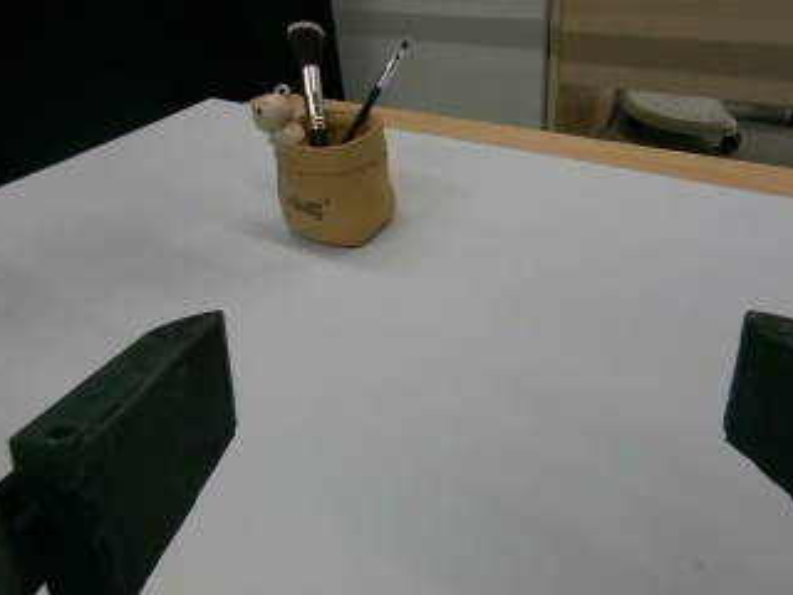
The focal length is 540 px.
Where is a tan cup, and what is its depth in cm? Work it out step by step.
Pixel: (333, 182)
Edges: (277, 188), (387, 170)
Span in pixels = √((387 - 277)² + (188 - 170)²) = 111 px
Real span ≈ 7.8 cm
Distance from the camera = focal length · real span / span in pixels = 540 · 7.8 / 111 = 37.9 cm
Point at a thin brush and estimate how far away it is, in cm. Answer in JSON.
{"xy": [306, 30], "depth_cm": 36.6}
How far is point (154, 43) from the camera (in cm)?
114.7
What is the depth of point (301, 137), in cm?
35.8
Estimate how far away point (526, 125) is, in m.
1.59
